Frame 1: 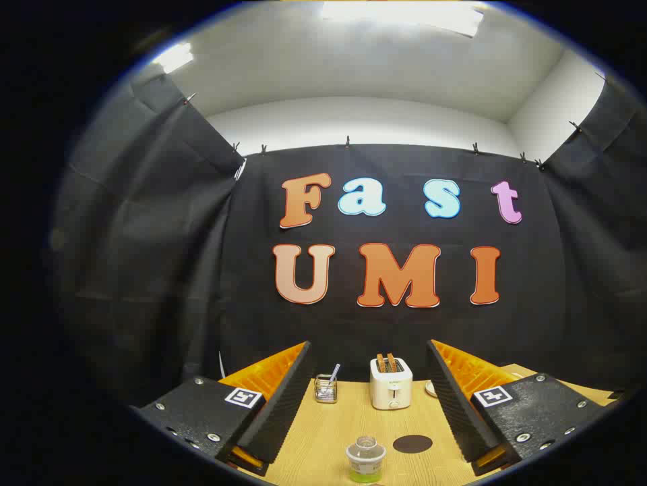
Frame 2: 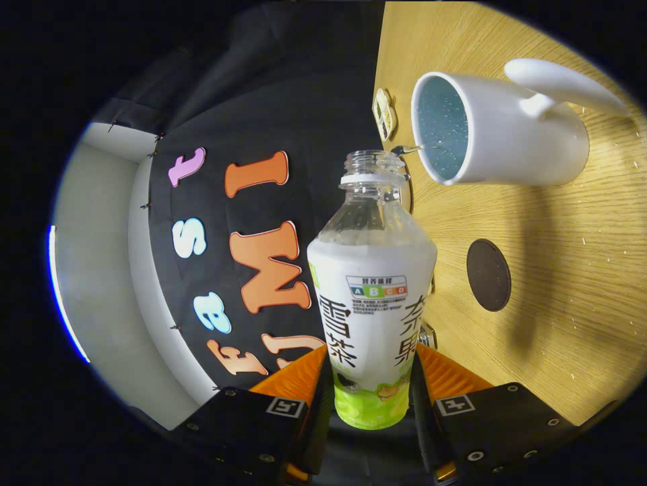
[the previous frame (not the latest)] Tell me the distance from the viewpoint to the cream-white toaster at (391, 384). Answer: It's 47.1 centimetres away.
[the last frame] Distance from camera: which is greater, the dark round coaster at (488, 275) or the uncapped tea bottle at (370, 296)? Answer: The dark round coaster, it's more distant.
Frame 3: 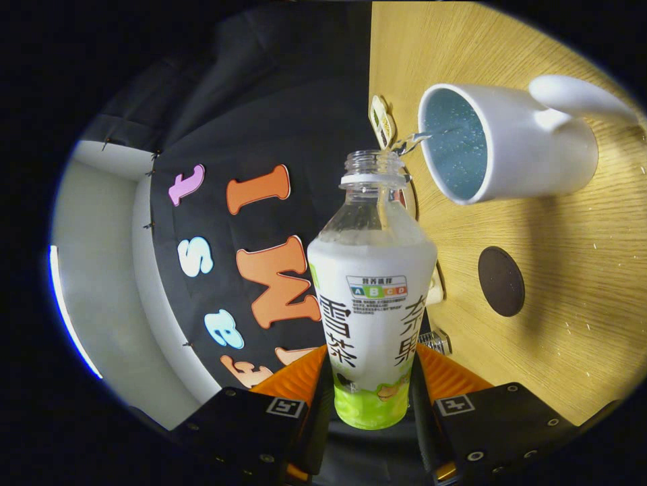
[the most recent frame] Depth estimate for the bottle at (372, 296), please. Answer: Depth: 7.8 centimetres.
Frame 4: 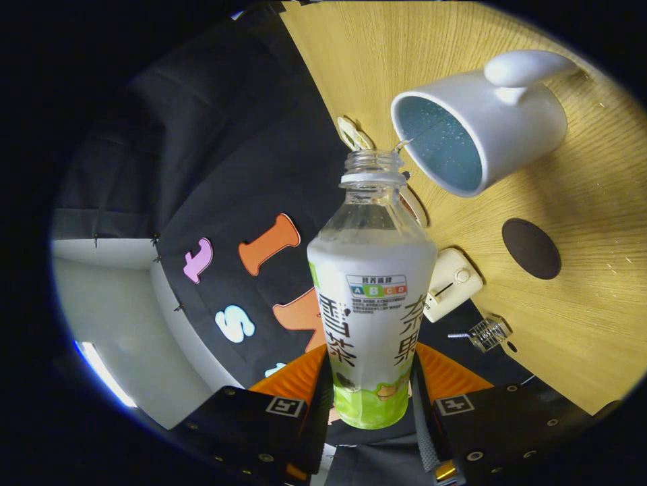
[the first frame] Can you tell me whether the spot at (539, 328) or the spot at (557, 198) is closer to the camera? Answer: The spot at (539, 328) is nearer.
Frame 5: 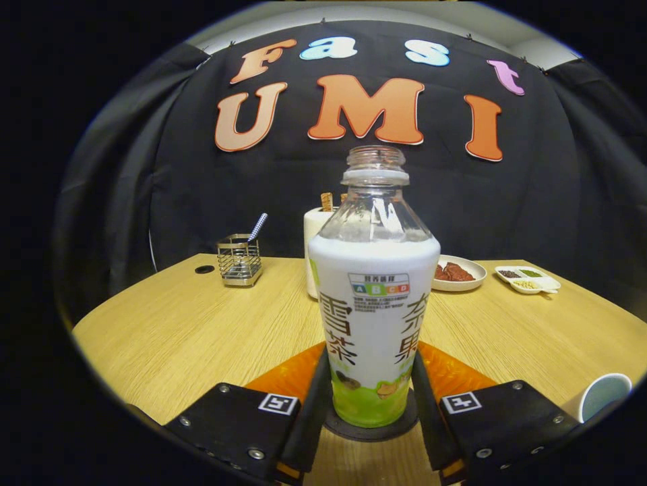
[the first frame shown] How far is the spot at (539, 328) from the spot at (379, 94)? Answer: About 266.4 centimetres.
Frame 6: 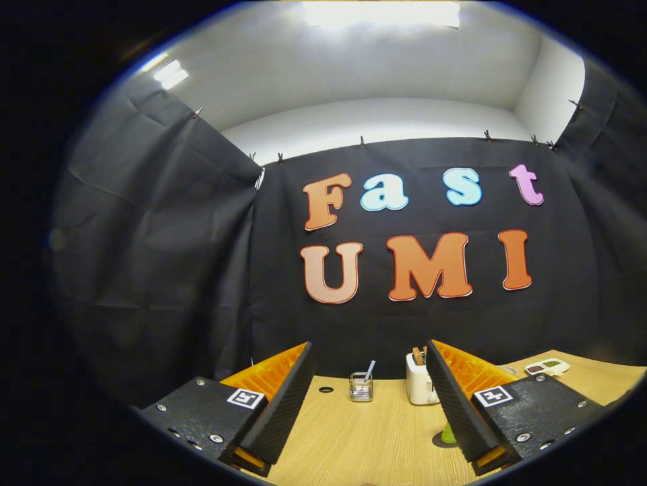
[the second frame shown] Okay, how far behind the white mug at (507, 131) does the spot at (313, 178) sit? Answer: It's 70.3 centimetres deeper.
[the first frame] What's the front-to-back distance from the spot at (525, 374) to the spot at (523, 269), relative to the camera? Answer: 28.9 centimetres, approximately.
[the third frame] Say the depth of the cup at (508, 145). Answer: It's roughly 5.7 centimetres from the lens.
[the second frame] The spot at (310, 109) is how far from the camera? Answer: The camera is 75.6 centimetres from the spot at (310, 109).
